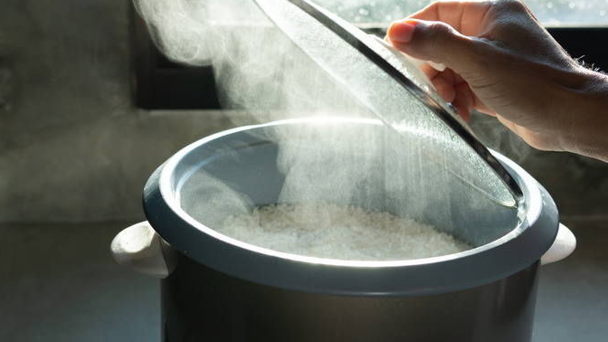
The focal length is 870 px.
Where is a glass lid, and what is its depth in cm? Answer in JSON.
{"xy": [385, 88], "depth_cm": 62.9}
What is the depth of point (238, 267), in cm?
55.6
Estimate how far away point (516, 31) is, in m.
0.669
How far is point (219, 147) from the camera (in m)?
0.770
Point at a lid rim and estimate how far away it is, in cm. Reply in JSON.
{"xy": [387, 68], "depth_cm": 55.6}
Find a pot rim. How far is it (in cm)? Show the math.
Location: (349, 270)
Endpoints: (150, 223), (545, 251)
Apparent span = √((545 - 150)² + (251 - 223)²) = 396 px
True span ≈ 25.5 cm
Depth = focal length · true span / apparent span = 870 · 25.5 / 396 = 56.0 cm
